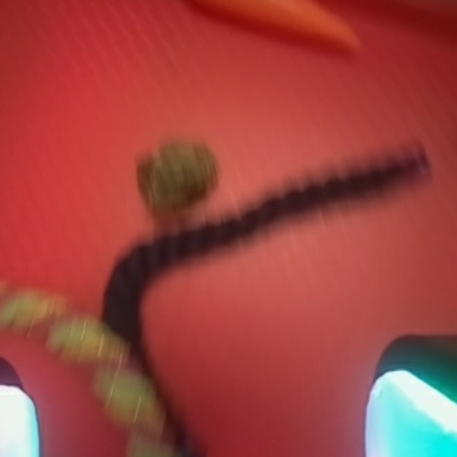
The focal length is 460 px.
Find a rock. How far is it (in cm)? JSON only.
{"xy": [179, 173], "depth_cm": 20.7}
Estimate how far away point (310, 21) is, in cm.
23.3
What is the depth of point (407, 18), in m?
0.238
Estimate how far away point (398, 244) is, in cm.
22.1
